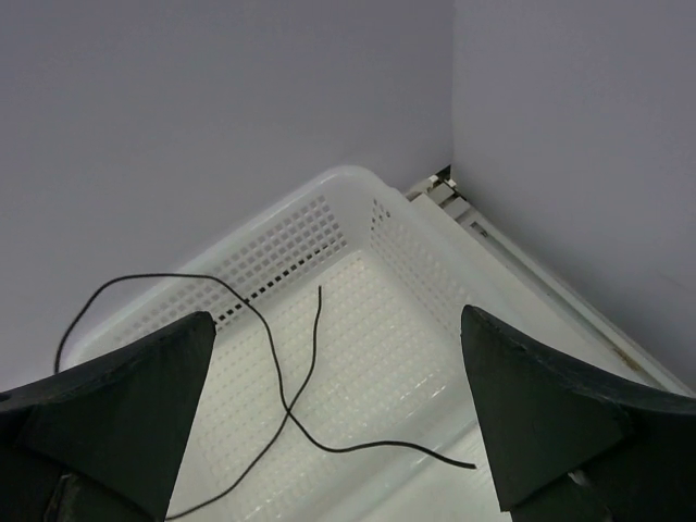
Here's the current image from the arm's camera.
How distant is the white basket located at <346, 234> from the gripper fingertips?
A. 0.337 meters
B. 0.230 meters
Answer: A
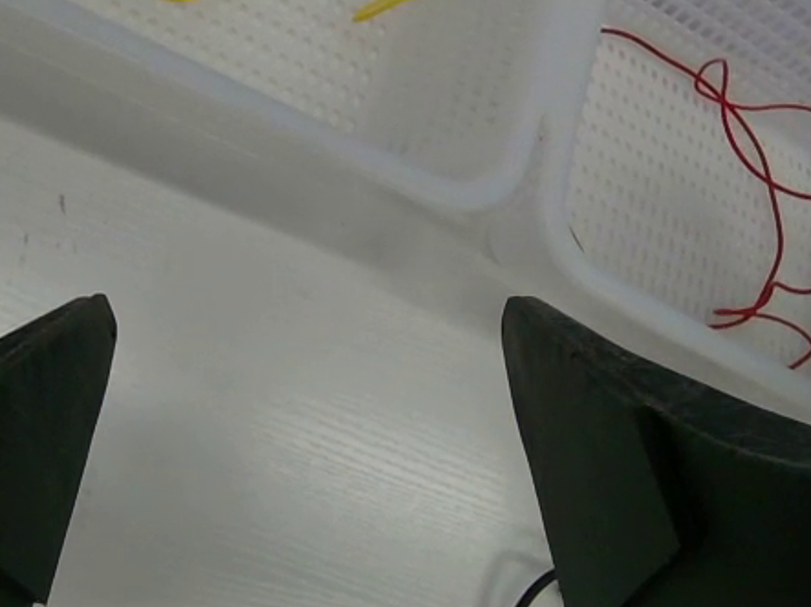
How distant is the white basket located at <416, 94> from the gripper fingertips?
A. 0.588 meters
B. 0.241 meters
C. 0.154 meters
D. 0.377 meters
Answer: B
